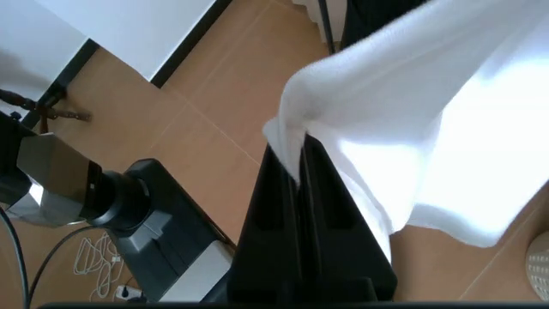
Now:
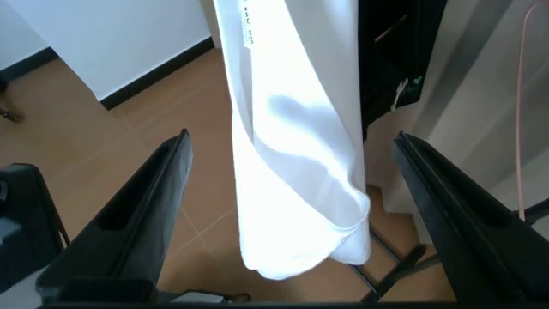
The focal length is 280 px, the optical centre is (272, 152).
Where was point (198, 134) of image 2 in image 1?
[251, 89]
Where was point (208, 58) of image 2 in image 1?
[237, 6]
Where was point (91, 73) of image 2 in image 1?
[134, 56]
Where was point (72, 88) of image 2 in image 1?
[121, 76]
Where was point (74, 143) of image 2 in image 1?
[141, 127]
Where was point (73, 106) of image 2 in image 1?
[128, 92]
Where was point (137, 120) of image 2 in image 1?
[189, 91]
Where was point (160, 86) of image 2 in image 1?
[199, 50]
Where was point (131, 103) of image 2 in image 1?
[178, 75]
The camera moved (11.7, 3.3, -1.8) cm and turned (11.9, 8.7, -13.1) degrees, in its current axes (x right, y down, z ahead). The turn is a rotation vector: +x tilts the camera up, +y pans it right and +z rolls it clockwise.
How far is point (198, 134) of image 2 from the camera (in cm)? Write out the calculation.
Match in image 1: (251, 89)
Lens distortion: small
Without the rotation = (251, 89) rotated by (-11.9, -8.7, 13.1) degrees = (217, 139)
Shift in x = 217 - 198 = 19 px
Pixels from centre = 217 - 272 = -55 px
Depth = (focal length * move right - pixels from centre * move ahead) / shift = (280 * 11.7 - (-55) * (-1.8)) / 19 = (3276 - 99) / 19 = 3177 / 19 = 167.2 cm
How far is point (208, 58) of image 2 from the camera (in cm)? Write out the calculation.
Match in image 1: (237, 6)
Lens distortion: small
Without the rotation = (237, 6) rotated by (-11.9, -8.7, 13.1) degrees = (224, 63)
Shift in x = 224 - 208 = 16 px
Pixels from centre = 224 - 272 = -48 px
Depth = (focal length * move right - pixels from centre * move ahead) / shift = (280 * 11.7 - (-48) * (-1.8)) / 16 = (3276 - 86.4) / 16 = 3189.6 / 16 = 199.3 cm
